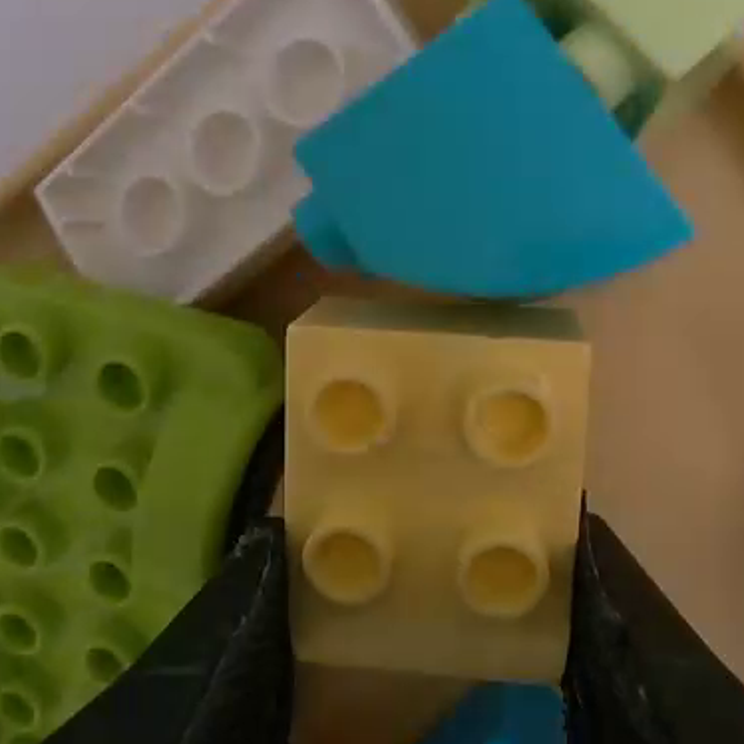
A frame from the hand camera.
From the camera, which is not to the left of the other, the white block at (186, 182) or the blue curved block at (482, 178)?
the blue curved block
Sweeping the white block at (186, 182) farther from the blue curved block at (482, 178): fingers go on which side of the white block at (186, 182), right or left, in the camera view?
right
